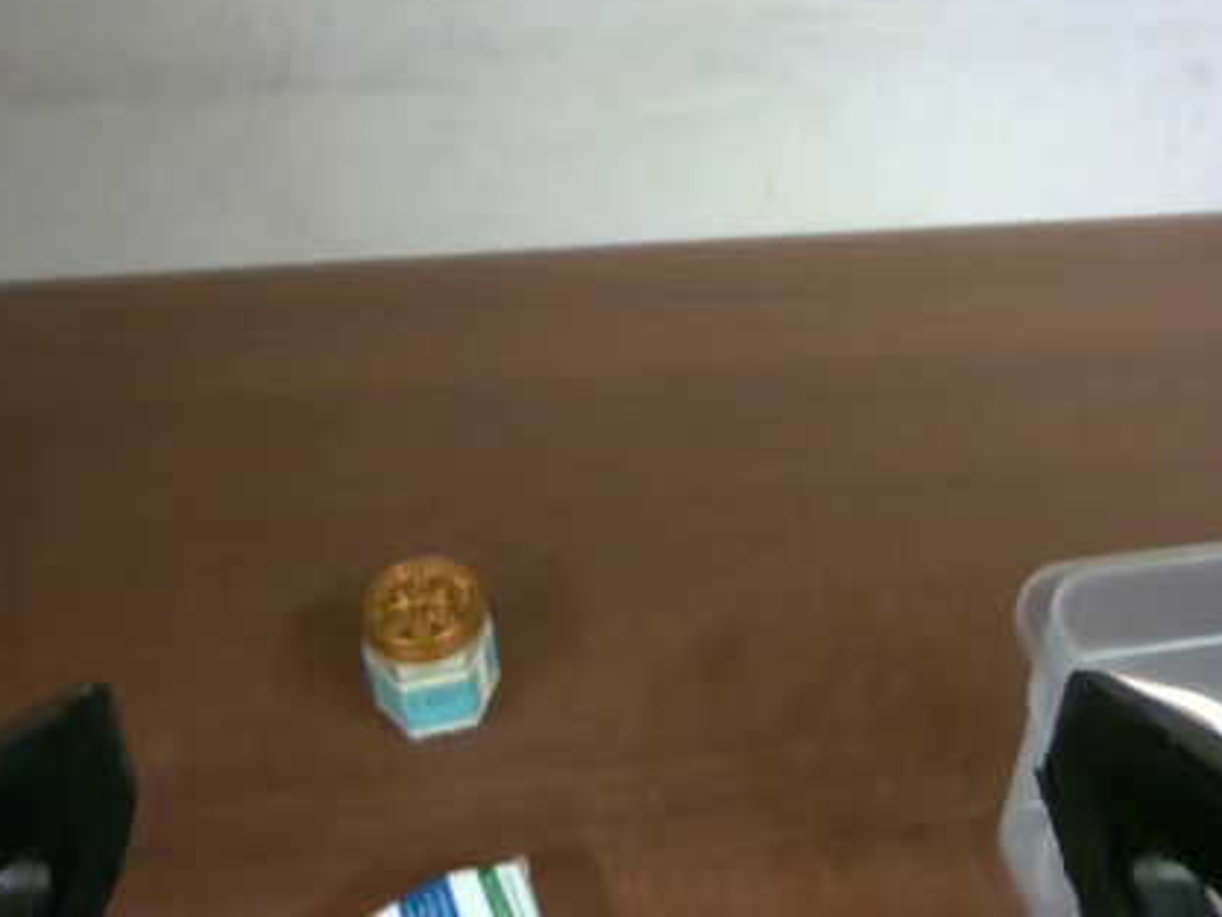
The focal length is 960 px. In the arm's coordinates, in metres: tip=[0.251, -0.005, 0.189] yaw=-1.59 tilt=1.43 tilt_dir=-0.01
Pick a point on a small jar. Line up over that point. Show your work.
Small jar: at (432, 651)
Going straight down, the gripper lands: below the image
Offset right in the image ≈ -0.057 m
Offset up in the image ≈ 0.142 m
Image right, in the arm's axes = (cos(yaw), sin(yaw)) = (cos(-1.59), sin(-1.59)) = (-0.019, -1.000)
Image up, in the arm's axes = (-sin(yaw), cos(yaw)) = (1.000, -0.019)
Move = offset right × image right + offset up × image up = -0.057 × (-0.019, -1.000) + 0.142 × (1.000, -0.019) = (0.143, 0.054) m
New position = tip + move = (0.251, -0.005) + (0.143, 0.054) = (0.394, 0.049) m
Distance to move = √(0.143² + 0.054²) = 0.153 m
Already lined up (within 0.02 m)? 0.153 ≥ 0.02, so no
